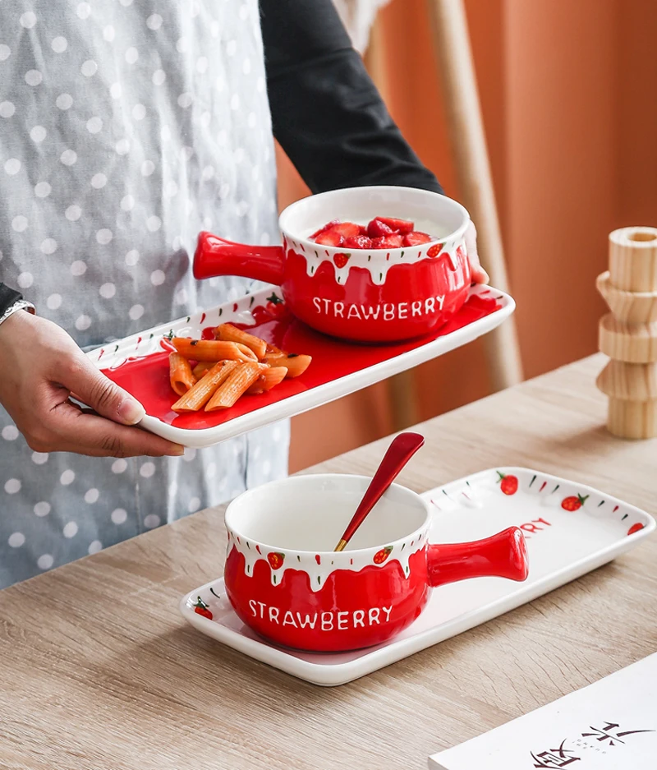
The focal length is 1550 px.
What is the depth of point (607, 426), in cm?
116.6
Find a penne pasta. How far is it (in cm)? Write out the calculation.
Location: (212, 350)
Edges: (171, 343), (254, 354)
Size in the image = sqrt((254 - 171)^2 + (354 - 343)^2) = 84 px
Real size ≈ 5.4 cm
Depth = focal length * real size / size in the image = 1550 * 5.4 / 84 = 99.6 cm
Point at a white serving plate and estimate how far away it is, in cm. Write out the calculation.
Location: (466, 599)
Edges: (219, 652), (633, 507)
Size in the image = sqrt((633 - 219)^2 + (652 - 507)^2) = 439 px
Real size ≈ 27.4 cm
Depth = focal length * real size / size in the image = 1550 * 27.4 / 439 = 96.7 cm
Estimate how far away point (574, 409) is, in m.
1.202
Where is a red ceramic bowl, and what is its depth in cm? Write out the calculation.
Location: (350, 578)
Edges: (227, 563), (525, 560)
Size in the image = sqrt((525 - 227)^2 + (563 - 560)^2) = 298 px
Real size ≈ 16.8 cm
Depth = focal length * real size / size in the image = 1550 * 16.8 / 298 = 87.4 cm
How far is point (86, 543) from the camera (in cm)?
114.6
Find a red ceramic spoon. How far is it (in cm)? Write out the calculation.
Location: (383, 479)
Edges: (336, 550), (414, 433)
Size in the image = sqrt((414 - 336)^2 + (550 - 433)^2) = 141 px
Real size ≈ 8.3 cm
Depth = focal length * real size / size in the image = 1550 * 8.3 / 141 = 91.2 cm
